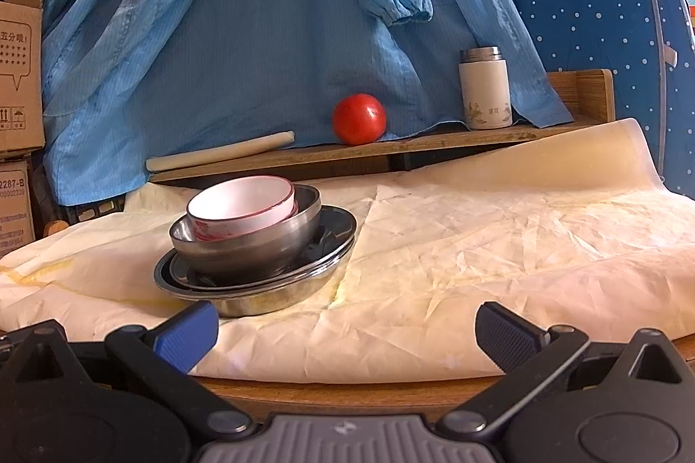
- Would a leftward swipe starting at the red tomato at (359,119), as seen by the camera, head toward the pale roll?
Options: no | yes
- yes
- If a wiper moved leftward across the whole photo, which would it pass later, the red tomato at (359,119) or the white flask?
Options: the white flask | the red tomato
- the red tomato
- Rotate the picture 270 degrees clockwise. Does the pale roll end up above or below the white flask?
Options: above | below
- below
